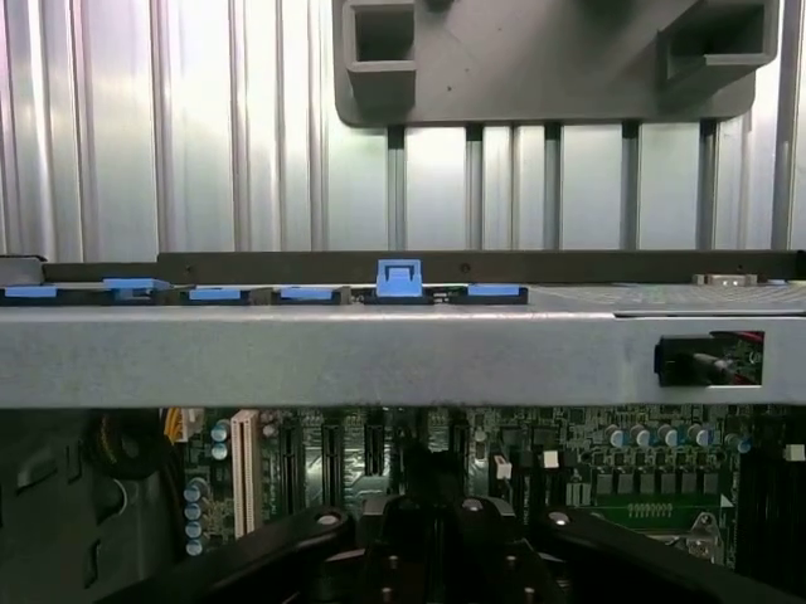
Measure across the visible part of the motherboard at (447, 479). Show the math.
True span ≈ 27.3 cm
Opposite edges: (185, 474), (737, 486)
Span in the image = sqrt((737 - 185)^2 + (486 - 474)^2) = 552 px
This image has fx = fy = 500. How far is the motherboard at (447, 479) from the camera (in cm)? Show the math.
Distance = focal length * true span / span in the image = 500 * 27.3 / 552 = 24.7 cm
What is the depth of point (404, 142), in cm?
24.9
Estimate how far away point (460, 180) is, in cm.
25.1
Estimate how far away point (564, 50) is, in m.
0.241
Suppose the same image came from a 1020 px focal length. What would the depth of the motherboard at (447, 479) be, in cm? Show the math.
Distance = focal length * true span / span in the image = 1020 * 27.3 / 552 = 50.4 cm
